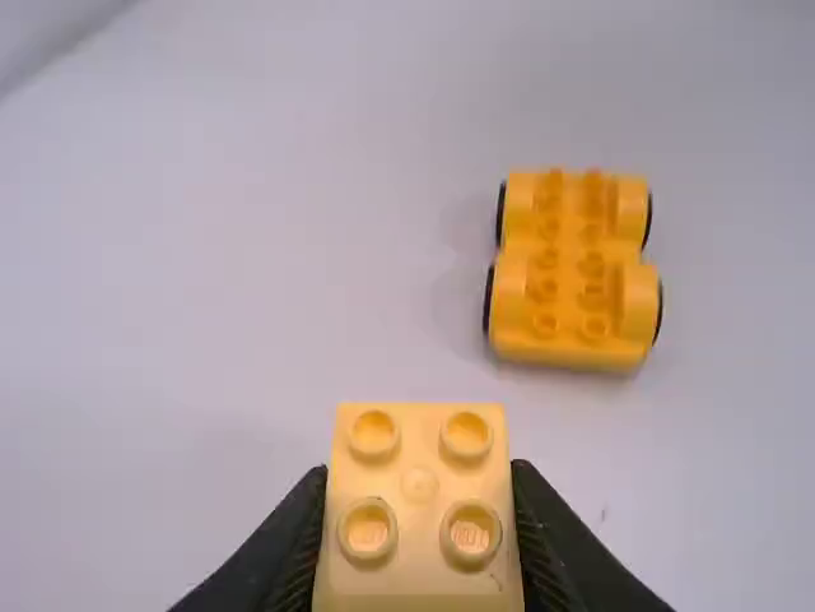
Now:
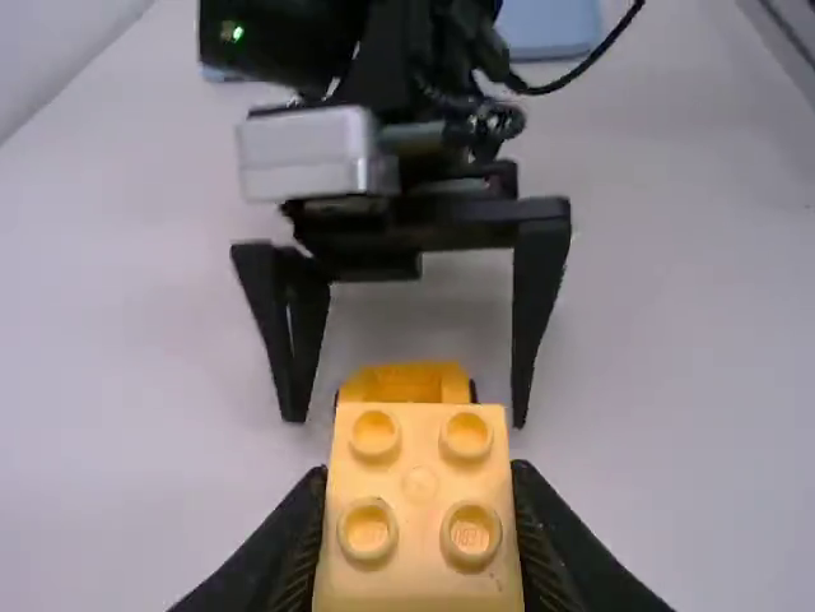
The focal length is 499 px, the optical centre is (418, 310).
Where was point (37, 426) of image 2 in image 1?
[185, 185]
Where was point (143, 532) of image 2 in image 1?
[284, 277]
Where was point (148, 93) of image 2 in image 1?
out of view
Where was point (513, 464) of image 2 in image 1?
on the gripper
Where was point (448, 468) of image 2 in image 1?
moved
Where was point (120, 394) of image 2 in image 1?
[264, 170]
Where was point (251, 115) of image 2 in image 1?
moved
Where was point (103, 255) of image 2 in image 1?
[250, 63]
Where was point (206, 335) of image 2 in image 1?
[352, 135]
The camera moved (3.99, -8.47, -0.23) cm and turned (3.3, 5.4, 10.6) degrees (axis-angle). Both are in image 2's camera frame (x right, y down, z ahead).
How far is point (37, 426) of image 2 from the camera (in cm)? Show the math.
In image 1: (185, 185)
Lens distortion: small
Without the rotation = (185, 185) rotated by (-3.3, -5.4, -10.6) degrees = (110, 260)
Parallax in y = 260 − 426 = -166 px
Pixels from centre = 260 − 310 = -50 px
Depth = (focal length × move down − pixels from centre × move ahead) ÷ parallax = (499 × (-8.47) − (-50) × (-0.23)) ÷ (-166) = (-4226.53 − 11.5) ÷ (-166) = -4238.03 ÷ (-166) = 25.5 cm
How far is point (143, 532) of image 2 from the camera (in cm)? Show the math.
In image 1: (284, 277)
Lens distortion: small
Without the rotation = (284, 277) rotated by (-3.3, -5.4, -10.6) degrees = (231, 335)
Parallax in y = 335 − 532 = -197 px
Pixels from centre = 335 − 310 = 25 px
Depth = (focal length × move down − pixels from centre × move ahead) ÷ parallax = (499 × (-8.47) − 25 × (-0.23)) ÷ (-197) = (-4226.53 − (-5.75)) ÷ (-197) = -4220.78 ÷ (-197) = 21.4 cm
